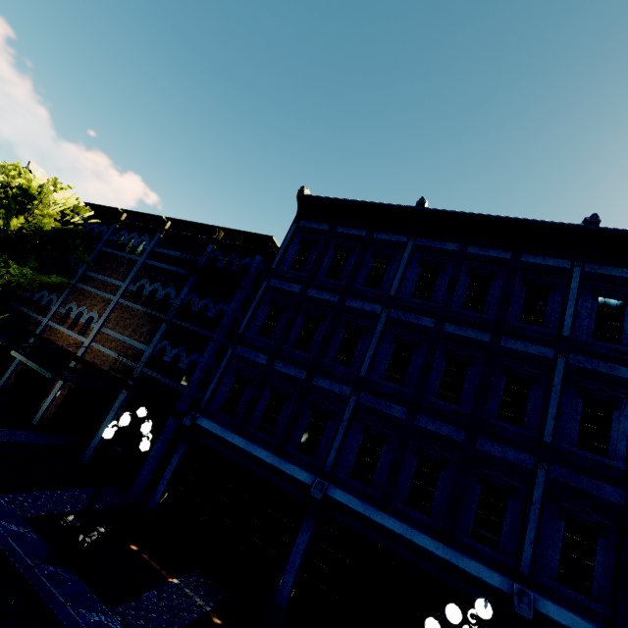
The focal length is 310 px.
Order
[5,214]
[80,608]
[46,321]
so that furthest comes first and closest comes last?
[46,321], [5,214], [80,608]

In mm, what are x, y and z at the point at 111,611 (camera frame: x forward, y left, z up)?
(6613, 4268, -6272)

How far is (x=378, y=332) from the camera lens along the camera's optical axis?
412 inches

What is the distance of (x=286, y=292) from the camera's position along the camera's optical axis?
40.2ft

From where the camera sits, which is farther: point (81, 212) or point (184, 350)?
point (81, 212)

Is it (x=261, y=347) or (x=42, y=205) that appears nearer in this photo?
(x=261, y=347)

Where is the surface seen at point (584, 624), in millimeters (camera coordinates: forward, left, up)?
(6422, -5529, -6352)

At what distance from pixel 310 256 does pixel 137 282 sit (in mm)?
9995

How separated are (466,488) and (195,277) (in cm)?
1369

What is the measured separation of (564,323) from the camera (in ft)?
29.4

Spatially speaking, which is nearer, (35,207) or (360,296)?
(360,296)

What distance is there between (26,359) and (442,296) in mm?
15714

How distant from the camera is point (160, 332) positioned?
14531mm

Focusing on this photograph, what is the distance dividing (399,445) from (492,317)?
4826 millimetres

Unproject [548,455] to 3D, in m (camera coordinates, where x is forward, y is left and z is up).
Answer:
(7.82, -5.83, -3.53)

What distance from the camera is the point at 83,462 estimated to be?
12.8 metres

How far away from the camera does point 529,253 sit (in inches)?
398

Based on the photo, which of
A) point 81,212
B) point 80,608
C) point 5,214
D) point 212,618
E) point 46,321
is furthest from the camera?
point 46,321

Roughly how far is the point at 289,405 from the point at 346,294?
4350 millimetres

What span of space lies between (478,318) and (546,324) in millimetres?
1777

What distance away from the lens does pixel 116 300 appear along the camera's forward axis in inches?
642

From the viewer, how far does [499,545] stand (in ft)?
24.7

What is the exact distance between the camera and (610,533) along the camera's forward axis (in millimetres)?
7086
